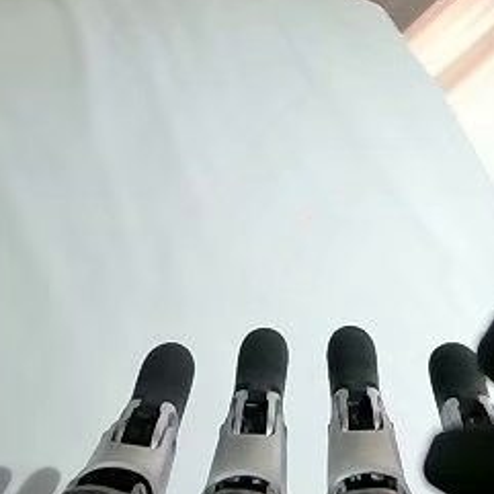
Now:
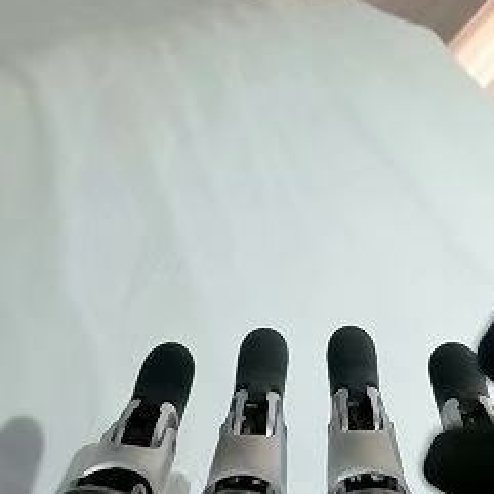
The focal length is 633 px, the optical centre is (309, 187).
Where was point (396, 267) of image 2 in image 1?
[329, 187]
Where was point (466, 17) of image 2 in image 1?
[421, 8]
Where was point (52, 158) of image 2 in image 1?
[75, 62]
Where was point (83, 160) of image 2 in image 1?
[97, 67]
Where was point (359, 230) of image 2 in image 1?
[303, 156]
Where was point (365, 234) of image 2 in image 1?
[307, 160]
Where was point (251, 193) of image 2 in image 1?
[221, 114]
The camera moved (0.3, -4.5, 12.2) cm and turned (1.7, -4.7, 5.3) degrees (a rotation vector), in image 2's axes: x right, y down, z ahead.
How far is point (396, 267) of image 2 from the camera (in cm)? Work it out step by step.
Same point in image 1: (329, 187)
Lens distortion: small
With the camera's turn undone = (329, 187) rotated by (-1.7, 4.7, -5.3) degrees = (382, 202)
Disparity in y = 202 - 267 = -65 px
Pixels from centre = 202 - 187 = 15 px
Depth = (focal length · move down - pixels from centre · move ahead) / disparity = (633 · (-4.5) - 15 · 12.2) / (-65) = (-2848.5 - 183) / (-65) = -3031.5 / (-65) = 46.6 cm
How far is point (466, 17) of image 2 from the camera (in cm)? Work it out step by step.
Same point in image 1: (421, 8)
Lens distortion: small
With the camera's turn undone = (421, 8) rotated by (-1.7, 4.7, -5.3) degrees = (458, 13)
Disparity in x = 458 - 466 = -8 px, too small to triangulate
Depth by eye ≈ 281.2 cm
